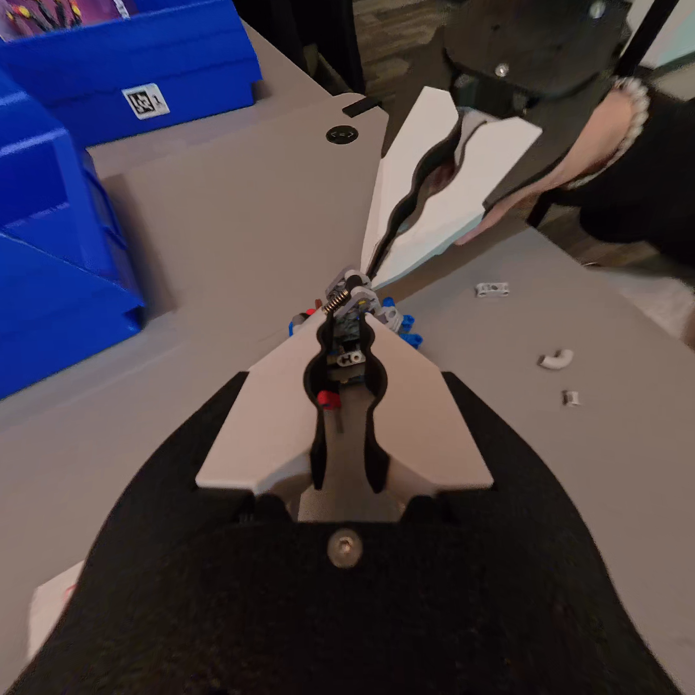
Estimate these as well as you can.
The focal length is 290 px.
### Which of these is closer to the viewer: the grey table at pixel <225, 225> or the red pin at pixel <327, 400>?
red pin

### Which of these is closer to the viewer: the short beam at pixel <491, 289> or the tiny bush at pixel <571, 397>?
tiny bush

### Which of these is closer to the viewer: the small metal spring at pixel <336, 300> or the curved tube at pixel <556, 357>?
small metal spring

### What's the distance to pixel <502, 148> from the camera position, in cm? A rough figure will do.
13

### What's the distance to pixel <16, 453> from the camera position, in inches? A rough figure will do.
7

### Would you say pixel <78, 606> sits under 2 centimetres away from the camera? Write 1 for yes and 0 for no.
0

